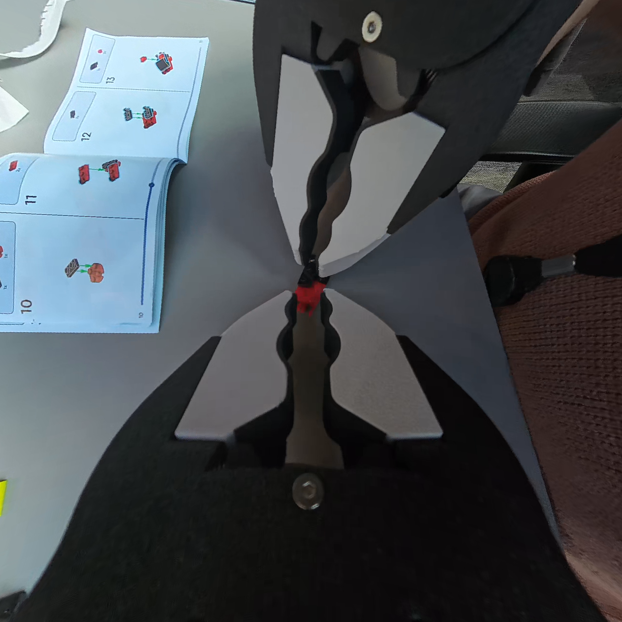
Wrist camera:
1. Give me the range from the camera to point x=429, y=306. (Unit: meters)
Close to 0.17 m.
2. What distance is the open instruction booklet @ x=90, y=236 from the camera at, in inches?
That's 6 in.
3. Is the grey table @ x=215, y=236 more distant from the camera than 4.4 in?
yes
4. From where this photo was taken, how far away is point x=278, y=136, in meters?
Approximately 0.11 m.
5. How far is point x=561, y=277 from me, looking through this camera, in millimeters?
Point x=561, y=277 sits about 131 mm away.
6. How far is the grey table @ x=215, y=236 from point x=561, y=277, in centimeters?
Best guess: 20 cm.
